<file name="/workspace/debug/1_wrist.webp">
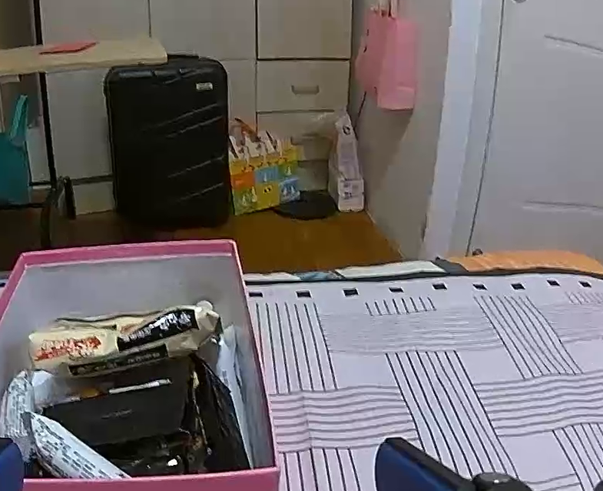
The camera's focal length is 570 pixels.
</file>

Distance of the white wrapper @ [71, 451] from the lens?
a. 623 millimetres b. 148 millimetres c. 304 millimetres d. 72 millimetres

c

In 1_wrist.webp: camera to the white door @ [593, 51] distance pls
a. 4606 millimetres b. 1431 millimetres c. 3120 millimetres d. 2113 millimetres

b

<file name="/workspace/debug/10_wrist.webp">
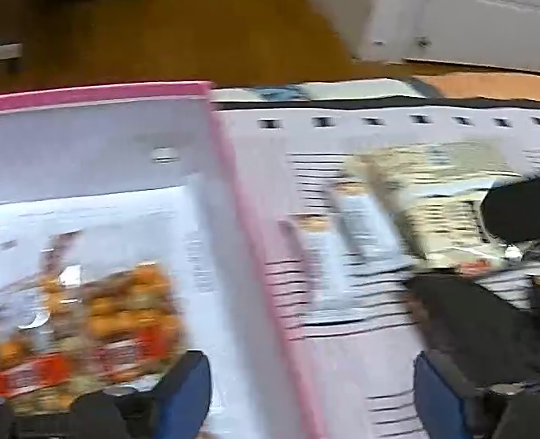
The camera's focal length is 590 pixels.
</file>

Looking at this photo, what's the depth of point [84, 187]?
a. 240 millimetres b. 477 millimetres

b

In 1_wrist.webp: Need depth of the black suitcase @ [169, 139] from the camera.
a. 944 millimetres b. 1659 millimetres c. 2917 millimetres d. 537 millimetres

b

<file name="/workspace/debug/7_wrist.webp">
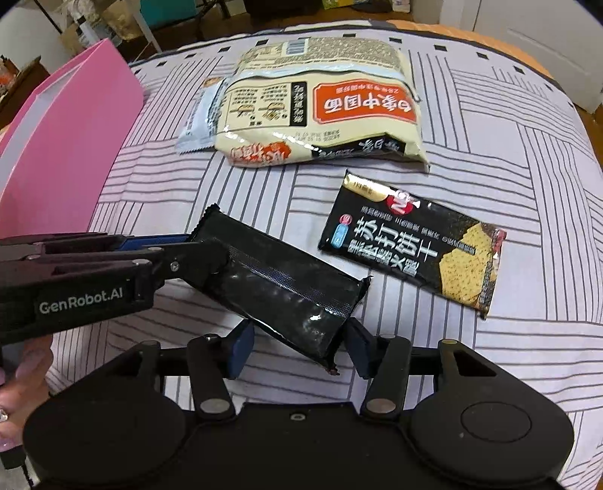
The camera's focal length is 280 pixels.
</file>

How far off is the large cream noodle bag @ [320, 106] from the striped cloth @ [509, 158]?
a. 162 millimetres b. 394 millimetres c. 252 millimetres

a

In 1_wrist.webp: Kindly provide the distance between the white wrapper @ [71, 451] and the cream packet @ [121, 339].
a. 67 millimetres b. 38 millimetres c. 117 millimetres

c

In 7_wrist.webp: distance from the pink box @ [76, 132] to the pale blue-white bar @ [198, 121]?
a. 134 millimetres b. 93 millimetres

a

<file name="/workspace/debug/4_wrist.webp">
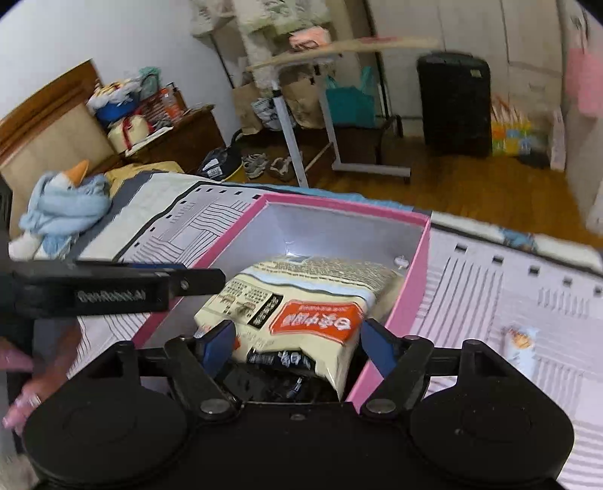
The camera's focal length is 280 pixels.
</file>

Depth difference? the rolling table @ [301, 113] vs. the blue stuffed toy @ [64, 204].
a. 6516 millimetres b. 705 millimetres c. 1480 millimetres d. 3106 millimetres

b

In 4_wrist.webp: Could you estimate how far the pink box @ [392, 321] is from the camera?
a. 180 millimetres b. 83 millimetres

a

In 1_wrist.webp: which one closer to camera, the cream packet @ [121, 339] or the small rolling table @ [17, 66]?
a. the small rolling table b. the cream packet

b

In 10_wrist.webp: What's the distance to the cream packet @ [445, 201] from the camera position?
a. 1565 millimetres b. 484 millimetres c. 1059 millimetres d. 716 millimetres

b

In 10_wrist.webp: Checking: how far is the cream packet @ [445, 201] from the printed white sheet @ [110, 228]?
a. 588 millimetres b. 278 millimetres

b

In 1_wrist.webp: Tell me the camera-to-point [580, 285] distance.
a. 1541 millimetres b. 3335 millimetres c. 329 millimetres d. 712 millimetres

d

